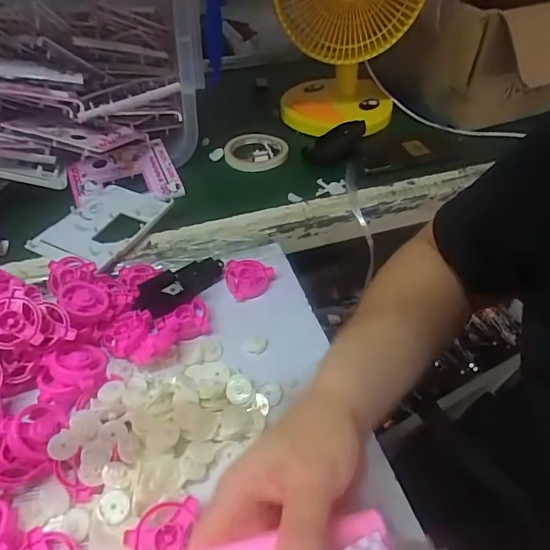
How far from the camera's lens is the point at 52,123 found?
620 millimetres

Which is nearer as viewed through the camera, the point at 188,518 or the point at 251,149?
the point at 188,518

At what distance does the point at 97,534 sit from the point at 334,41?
66.3 centimetres

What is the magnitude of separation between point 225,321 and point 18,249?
11.30 inches

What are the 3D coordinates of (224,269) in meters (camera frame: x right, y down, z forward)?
(-0.058, -0.006, 0.514)

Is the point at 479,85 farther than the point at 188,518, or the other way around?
the point at 479,85

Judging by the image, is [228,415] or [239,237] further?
[239,237]

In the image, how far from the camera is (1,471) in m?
0.348

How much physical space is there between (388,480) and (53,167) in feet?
1.918

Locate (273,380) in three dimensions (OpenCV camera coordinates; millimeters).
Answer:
(-1, 98, 420)

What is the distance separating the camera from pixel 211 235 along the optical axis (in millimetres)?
554

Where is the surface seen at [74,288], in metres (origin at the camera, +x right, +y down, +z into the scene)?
(-0.209, 0.014, 0.467)

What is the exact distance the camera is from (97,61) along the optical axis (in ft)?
2.353

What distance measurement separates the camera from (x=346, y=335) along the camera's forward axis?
1.047 ft

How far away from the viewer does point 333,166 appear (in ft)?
2.326

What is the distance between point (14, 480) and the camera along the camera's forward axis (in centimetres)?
34.9

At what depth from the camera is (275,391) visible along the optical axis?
0.413 m

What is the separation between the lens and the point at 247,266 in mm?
515

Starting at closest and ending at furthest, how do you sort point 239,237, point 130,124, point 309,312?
1. point 309,312
2. point 239,237
3. point 130,124

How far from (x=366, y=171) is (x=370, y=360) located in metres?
0.431

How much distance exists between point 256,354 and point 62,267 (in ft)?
0.783

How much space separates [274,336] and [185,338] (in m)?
0.091

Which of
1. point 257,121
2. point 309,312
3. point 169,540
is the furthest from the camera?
point 257,121
